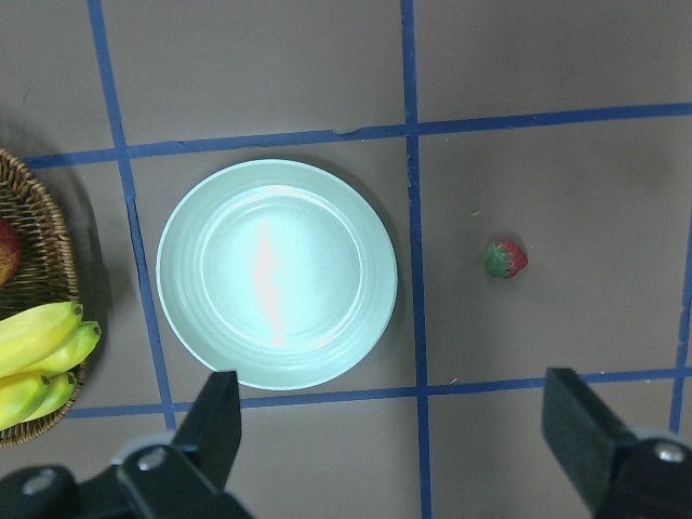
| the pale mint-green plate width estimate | 20 cm |
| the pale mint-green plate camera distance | 43 cm |
